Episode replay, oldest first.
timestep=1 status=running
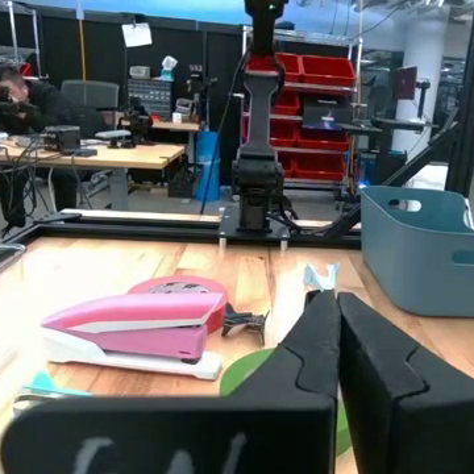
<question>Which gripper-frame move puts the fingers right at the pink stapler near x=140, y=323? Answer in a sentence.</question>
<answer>The TCP reaches the pink stapler near x=140, y=323 after a tool-frame translation of 15.5 cm to the left, 14.6 cm down and 23.9 cm forward.</answer>
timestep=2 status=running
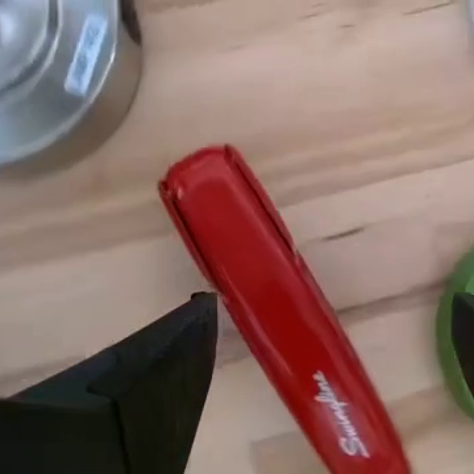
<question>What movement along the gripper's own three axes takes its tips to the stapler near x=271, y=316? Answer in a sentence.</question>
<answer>In gripper coordinates, the offset from the fingertips to the stapler near x=271, y=316 is 2.1 cm to the left, 2.9 cm down and 4.9 cm forward.</answer>
